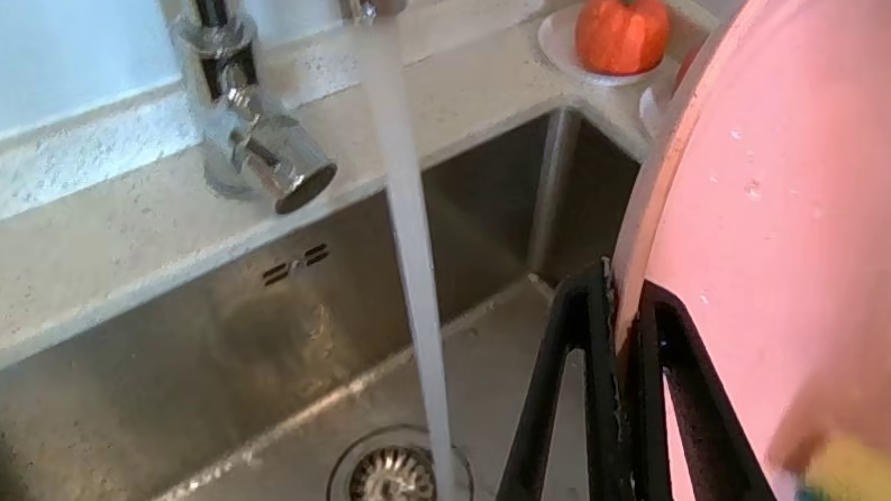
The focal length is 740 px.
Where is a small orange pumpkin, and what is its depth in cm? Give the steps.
Position in the image: (619, 28)
Opposite edges: (586, 0), (656, 67)
Span in the image = √((656 − 586)² + (67 − 0)²) = 97 px
Actual span ≈ 7.6 cm
Depth = focal length × actual span ÷ span in the image = 740 × 7.6 ÷ 97 = 58.0 cm
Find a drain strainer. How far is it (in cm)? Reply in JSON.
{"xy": [394, 486], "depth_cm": 63.7}
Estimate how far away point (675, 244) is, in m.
0.146
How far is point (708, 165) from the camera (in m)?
0.145
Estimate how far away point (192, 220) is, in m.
0.474
